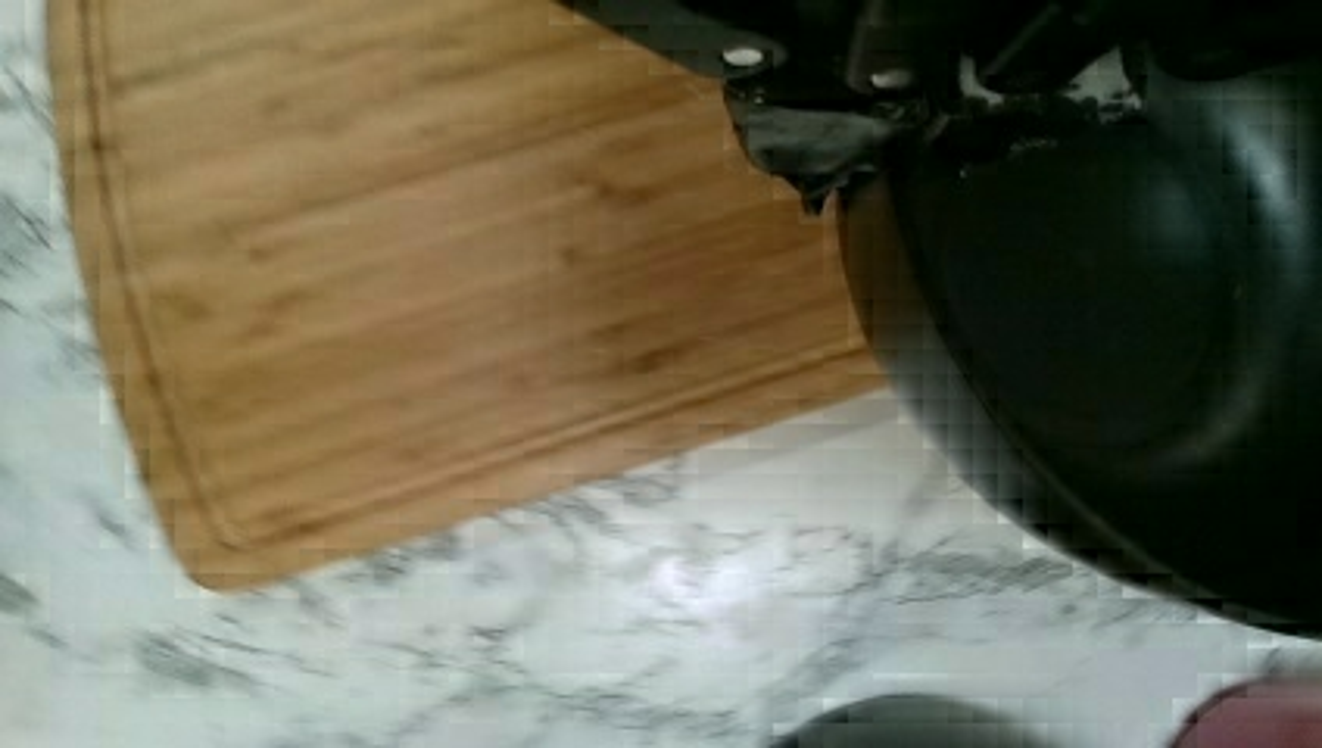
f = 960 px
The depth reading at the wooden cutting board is 37.8 cm.
